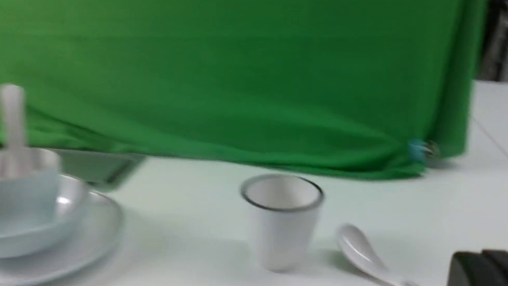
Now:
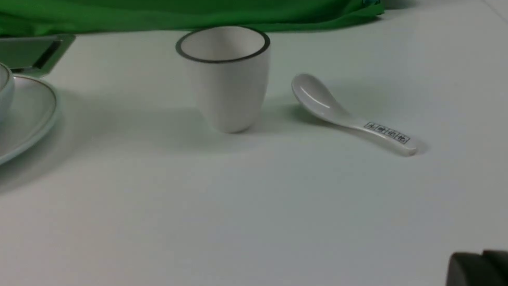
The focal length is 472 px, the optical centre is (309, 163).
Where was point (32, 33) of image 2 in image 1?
[109, 149]
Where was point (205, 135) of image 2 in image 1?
[250, 271]
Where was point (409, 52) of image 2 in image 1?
[447, 213]
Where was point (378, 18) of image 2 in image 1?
[420, 175]
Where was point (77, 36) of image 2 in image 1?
[148, 157]
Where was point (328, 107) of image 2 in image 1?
[368, 259]
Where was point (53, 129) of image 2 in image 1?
[115, 245]
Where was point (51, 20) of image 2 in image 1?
[129, 141]
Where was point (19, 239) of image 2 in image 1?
out of view
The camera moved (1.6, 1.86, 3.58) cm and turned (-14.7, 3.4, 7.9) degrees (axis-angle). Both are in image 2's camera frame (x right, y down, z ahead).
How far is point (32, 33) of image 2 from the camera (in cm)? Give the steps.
Same point in image 1: (109, 149)
Lens distortion: small
Corrected for the turn = (109, 149) rotated by (14.7, -3.4, -7.9) degrees = (59, 54)
Shift in x = 59 - 32 = 27 px
Pixels from centre = 59 - 309 = -250 px
Depth = (focal length * move right - pixels from centre * move ahead) / shift = (472 * 1.6 - (-250) * 3.58) / 27 = (755.2 - (-895)) / 27 = 1650.2 / 27 = 61.1 cm
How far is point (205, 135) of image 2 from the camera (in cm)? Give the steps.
Same point in image 1: (250, 271)
Lens distortion: small
Corrected for the turn = (250, 271) rotated by (14.7, -3.4, -7.9) degrees = (230, 158)
Shift in x = 230 - 205 = 25 px
Pixels from centre = 230 - 309 = -79 px
Depth = (focal length * move right - pixels from centre * move ahead) / shift = (472 * 1.6 - (-79) * 3.58) / 25 = (755.2 - (-282.82)) / 25 = 1038.02 / 25 = 41.5 cm
